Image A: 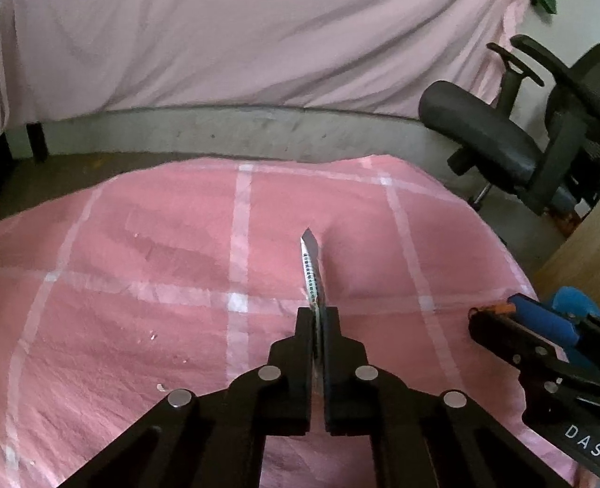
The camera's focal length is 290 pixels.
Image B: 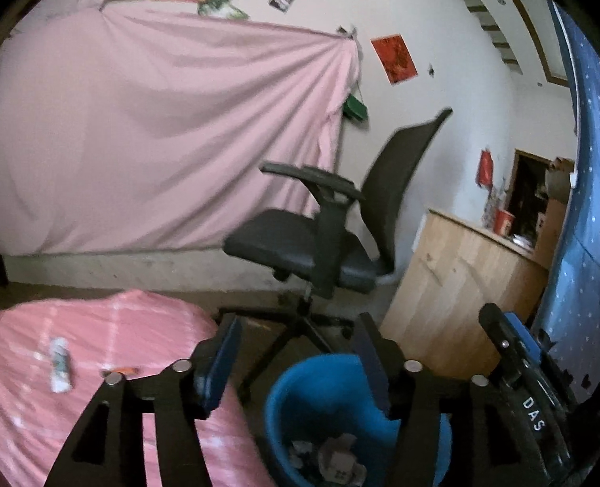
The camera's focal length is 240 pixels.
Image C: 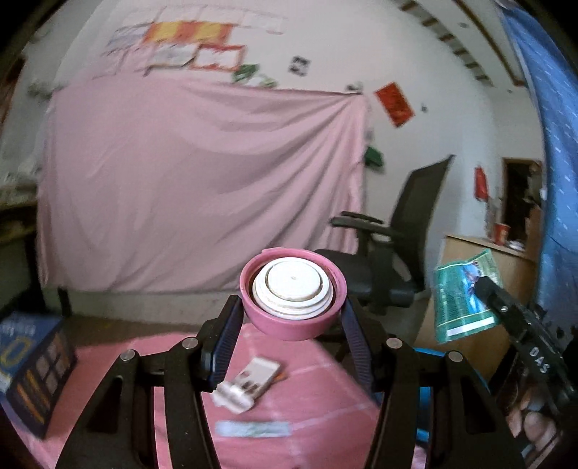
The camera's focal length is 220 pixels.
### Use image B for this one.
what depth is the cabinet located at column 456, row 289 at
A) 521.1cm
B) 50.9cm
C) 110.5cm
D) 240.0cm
B

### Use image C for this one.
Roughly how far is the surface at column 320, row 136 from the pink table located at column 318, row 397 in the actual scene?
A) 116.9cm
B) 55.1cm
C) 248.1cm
A

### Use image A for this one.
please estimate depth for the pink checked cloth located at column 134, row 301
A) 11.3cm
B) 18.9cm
A

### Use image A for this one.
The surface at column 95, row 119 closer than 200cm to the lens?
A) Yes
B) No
A

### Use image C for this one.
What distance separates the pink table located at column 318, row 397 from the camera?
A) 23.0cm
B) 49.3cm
A

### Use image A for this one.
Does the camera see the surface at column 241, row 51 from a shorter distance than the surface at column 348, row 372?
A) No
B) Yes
A

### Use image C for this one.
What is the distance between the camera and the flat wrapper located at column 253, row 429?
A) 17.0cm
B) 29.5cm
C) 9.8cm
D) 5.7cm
A

